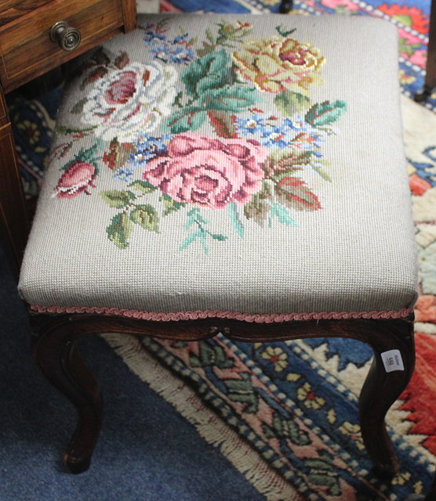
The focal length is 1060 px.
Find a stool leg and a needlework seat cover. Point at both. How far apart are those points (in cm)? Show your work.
Stool leg: at (384, 391), depth ≈ 140.1 cm
Needlework seat cover: at (229, 174), depth ≈ 135.6 cm
Offset across the image ≈ 35.1 cm
Depth offset = 140.1 - 135.6 = 4.5 cm
Straight-line distance = sqrt(offset across the image^2 + depth offset^2) = sqrt(35.1^2 + 4.5^2) = 35.4 cm
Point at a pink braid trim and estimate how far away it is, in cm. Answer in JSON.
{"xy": [222, 314], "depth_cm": 131.2}
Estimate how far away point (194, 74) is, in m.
1.471
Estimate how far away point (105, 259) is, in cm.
129.0
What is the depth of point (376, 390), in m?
1.408
